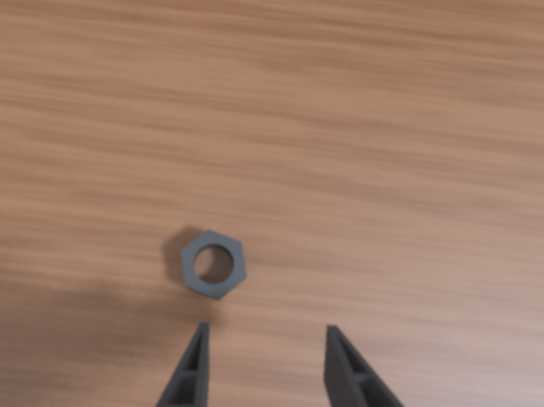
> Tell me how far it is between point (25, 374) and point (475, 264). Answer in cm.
As the crow flies, point (25, 374) to point (475, 264) is 15.0 cm.
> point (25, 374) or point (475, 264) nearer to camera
In the depth comparison of point (25, 374) and point (475, 264), the closer one is point (25, 374).
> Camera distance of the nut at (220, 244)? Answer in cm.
From where the picture was taken, the nut at (220, 244) is about 16.9 cm away.
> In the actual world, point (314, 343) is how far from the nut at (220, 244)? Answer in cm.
The distance separating point (314, 343) and the nut at (220, 244) is roughly 4.4 cm.
